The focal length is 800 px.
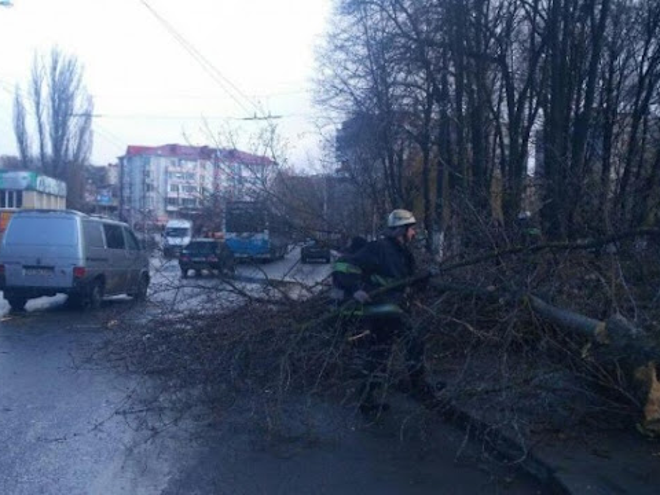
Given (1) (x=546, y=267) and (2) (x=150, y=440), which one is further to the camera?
(1) (x=546, y=267)

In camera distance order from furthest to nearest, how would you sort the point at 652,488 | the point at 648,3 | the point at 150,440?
the point at 648,3 → the point at 150,440 → the point at 652,488

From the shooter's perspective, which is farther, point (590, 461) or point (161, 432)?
point (161, 432)

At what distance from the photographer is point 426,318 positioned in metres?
7.91

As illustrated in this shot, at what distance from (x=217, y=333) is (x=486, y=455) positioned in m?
3.50

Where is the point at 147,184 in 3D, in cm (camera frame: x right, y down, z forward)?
(-411, -141, 1805)

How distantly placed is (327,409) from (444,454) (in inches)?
59.6

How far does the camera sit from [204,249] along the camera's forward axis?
10.4 metres

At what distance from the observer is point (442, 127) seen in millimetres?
23535

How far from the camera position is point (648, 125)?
88.9 ft

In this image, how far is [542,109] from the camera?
23111 millimetres

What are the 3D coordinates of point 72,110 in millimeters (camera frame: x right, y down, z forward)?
(-16871, -8952, 52360)

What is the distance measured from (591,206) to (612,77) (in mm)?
17560

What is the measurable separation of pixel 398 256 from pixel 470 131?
15598mm

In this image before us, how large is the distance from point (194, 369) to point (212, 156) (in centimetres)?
464

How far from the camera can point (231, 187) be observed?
11.2 metres

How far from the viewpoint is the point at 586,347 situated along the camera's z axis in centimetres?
667

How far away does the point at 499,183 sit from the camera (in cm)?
1351

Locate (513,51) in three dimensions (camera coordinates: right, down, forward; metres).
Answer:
(5.46, -5.83, 23.96)

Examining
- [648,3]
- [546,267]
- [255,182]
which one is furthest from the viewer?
[648,3]

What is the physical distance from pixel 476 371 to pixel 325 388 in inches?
61.8

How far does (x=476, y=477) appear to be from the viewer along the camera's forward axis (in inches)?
226

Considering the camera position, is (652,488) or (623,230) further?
(623,230)
